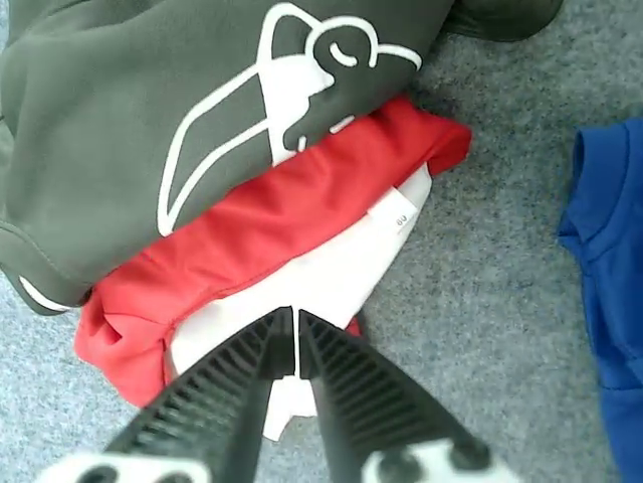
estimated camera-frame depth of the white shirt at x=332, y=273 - 19.7 cm
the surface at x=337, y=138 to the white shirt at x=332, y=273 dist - 5.7 cm
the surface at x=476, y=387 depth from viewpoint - 23.7 cm
